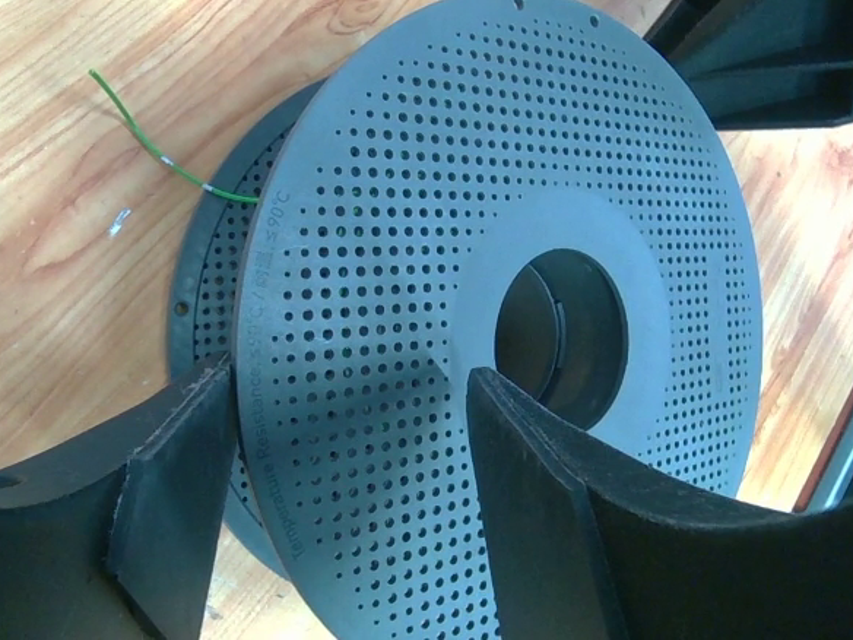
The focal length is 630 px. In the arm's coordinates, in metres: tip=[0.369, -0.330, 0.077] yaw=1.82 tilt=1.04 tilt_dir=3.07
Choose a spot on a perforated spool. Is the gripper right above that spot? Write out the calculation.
Perforated spool: at (507, 113)
Going straight down, the gripper lands at: (354, 374)
Offset right in the picture ≈ 0.040 m
Offset up in the picture ≈ 0.069 m
Picture right, in the arm's axes = (cos(yaw), sin(yaw)) = (cos(1.82), sin(1.82)) = (-0.247, 0.969)
Picture up, in the arm's axes = (-sin(yaw), cos(yaw)) = (-0.969, -0.247)
Move = offset right × picture right + offset up × picture up = 0.040 × (-0.247, 0.969) + 0.069 × (-0.969, -0.247) = (-0.077, 0.022) m
New position = tip + move = (0.369, -0.330) + (-0.077, 0.022) = (0.292, -0.308) m
Distance to move = √((-0.077)² + 0.022²) = 0.080 m
Lined up (within 0.02 m)? 0.080 ≥ 0.02, so no
